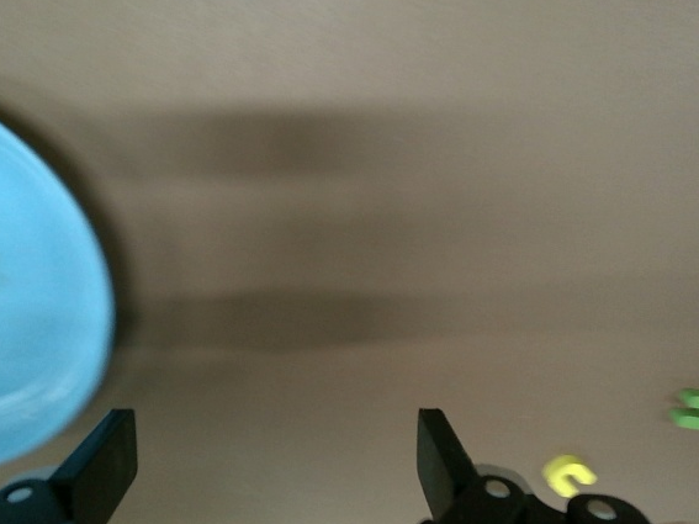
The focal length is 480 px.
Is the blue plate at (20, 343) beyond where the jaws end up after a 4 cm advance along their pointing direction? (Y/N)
Y
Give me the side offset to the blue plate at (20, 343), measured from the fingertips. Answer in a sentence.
Compared with the fingertips, the blue plate at (20, 343) sits off to the side by 13.2 cm left.
